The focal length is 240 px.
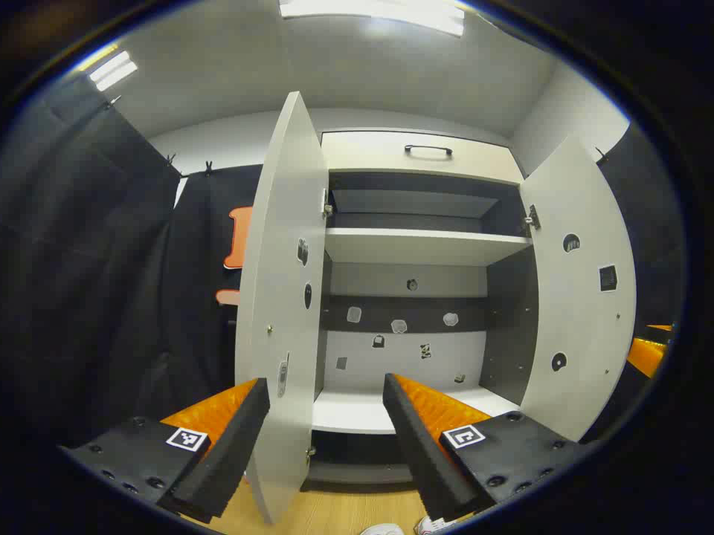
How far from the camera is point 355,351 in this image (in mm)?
664

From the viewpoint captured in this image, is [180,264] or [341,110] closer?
[180,264]

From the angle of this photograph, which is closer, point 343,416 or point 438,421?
point 438,421

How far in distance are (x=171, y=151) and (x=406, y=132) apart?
225.8cm

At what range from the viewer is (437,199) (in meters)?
0.67

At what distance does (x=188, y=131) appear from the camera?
4.981 ft

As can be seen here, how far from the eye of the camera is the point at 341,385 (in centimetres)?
64.2

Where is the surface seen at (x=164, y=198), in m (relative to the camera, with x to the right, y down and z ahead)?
(-0.929, -0.399, 0.840)

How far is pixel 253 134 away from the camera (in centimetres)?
151.9

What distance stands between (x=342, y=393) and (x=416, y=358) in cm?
24.8

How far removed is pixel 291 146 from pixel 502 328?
702mm

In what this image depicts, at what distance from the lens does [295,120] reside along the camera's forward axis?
0.27 meters

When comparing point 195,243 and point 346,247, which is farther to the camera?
point 195,243

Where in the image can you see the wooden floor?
[331, 513]

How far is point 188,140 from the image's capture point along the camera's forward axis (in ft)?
4.94

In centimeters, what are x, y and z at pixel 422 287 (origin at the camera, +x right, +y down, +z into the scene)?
(19.9, 6.7, 70.1)

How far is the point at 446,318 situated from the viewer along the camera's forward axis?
68.4cm

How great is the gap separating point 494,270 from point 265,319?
69.7 centimetres

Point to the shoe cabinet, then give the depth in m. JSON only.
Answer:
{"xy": [416, 245], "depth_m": 0.546}
